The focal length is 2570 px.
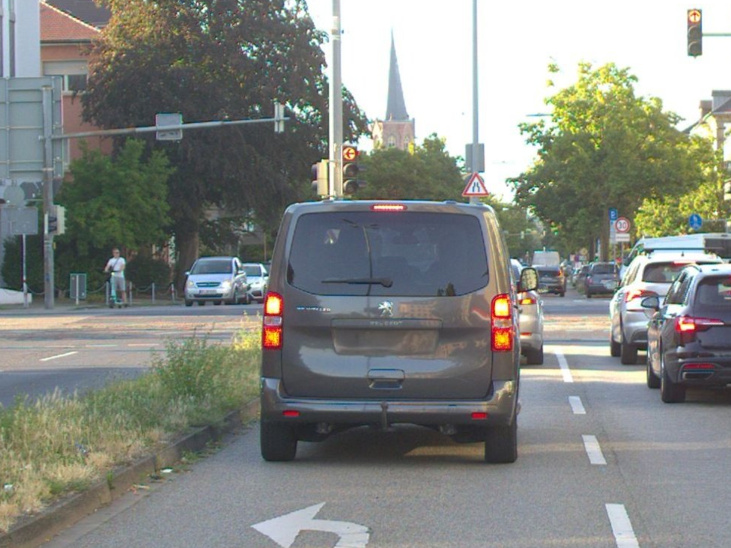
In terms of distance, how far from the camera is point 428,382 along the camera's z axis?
1772cm

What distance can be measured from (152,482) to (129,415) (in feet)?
10.3

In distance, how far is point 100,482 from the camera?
15.0 metres

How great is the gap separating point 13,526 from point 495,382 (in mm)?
5604

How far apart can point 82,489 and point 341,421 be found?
3374 millimetres

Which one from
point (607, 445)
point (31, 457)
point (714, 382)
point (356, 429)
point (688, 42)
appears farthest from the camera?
point (688, 42)

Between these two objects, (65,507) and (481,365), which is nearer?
(65,507)

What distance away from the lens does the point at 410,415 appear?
17.4m

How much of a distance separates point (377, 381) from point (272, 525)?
3408 millimetres

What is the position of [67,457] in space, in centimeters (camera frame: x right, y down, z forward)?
(-190, 116, 1644)

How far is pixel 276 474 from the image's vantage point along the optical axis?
17644mm

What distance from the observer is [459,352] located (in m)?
17.7

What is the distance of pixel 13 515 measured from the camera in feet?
42.8

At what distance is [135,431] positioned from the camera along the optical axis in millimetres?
18488

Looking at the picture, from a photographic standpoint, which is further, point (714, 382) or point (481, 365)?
point (714, 382)

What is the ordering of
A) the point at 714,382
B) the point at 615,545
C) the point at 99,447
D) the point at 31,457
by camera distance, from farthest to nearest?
the point at 714,382
the point at 99,447
the point at 31,457
the point at 615,545

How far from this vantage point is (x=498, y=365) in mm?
17742

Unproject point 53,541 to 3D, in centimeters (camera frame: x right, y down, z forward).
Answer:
(-160, 136, 1323)

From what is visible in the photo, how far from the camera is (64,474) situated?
15235 millimetres

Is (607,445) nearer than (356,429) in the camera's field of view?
No

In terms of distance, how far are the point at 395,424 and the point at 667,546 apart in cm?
470

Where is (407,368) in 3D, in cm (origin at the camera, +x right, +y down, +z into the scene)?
(29, 65, 1772)

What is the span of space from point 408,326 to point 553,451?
2.49 meters
